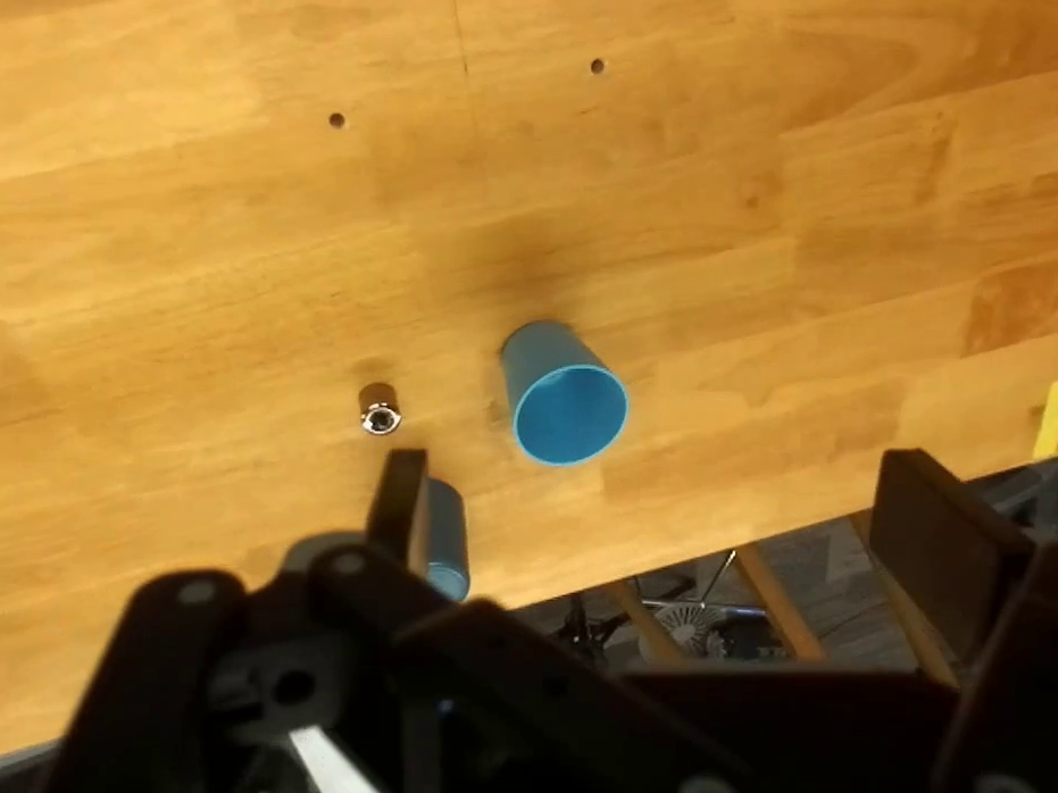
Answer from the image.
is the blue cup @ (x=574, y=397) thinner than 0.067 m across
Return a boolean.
false
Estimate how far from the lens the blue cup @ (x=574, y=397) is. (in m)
Approximately 0.589 m.
